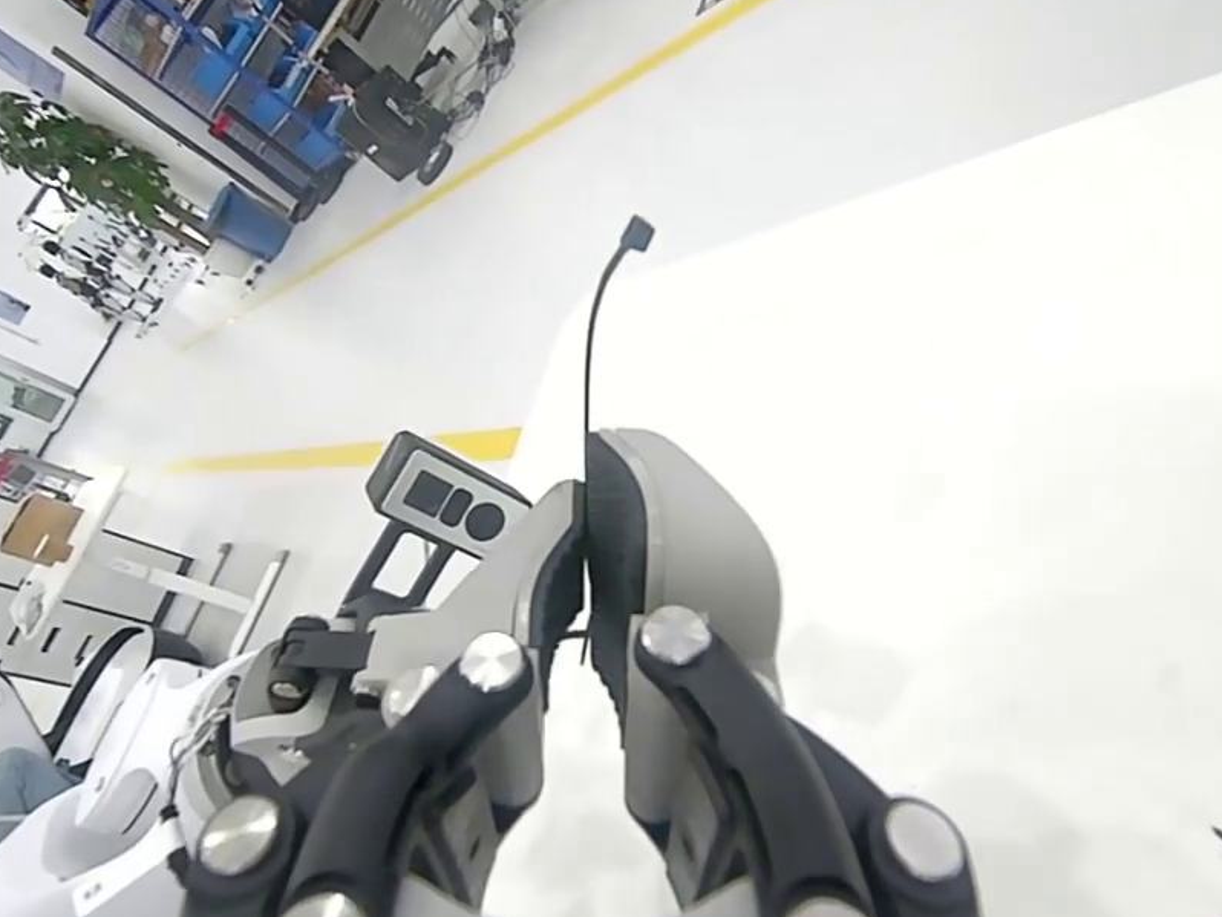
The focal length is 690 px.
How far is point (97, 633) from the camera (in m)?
3.046
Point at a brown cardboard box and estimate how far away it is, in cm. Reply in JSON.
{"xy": [42, 530], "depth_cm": 247.9}
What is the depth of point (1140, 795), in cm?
24.6
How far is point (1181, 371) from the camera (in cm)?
30.2
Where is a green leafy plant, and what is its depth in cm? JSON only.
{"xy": [48, 143], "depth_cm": 460.4}
